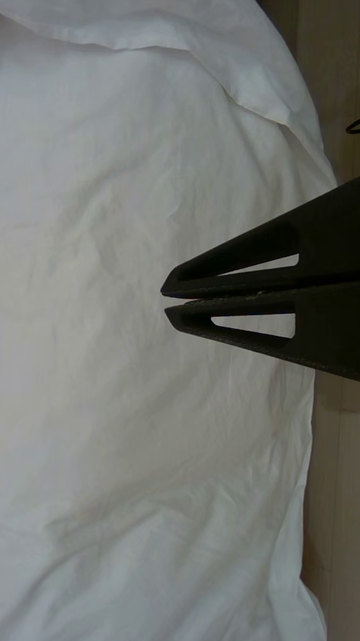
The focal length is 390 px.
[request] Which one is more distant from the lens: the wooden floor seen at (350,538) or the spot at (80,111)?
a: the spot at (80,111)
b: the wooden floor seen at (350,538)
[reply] b
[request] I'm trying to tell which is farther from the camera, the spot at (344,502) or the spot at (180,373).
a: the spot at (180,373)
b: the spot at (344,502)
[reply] b
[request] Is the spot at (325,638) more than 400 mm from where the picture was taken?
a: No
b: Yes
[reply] b
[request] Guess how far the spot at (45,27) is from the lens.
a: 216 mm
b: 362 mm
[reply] b
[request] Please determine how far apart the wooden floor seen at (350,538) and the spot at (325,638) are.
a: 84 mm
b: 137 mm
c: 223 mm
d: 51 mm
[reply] c
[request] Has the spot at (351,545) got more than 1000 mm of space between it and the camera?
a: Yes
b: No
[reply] b
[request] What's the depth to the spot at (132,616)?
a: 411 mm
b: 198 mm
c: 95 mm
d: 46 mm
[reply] a
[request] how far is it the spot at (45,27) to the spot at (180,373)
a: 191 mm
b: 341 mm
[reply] b
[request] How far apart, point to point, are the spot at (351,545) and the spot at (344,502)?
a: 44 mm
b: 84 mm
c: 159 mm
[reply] b
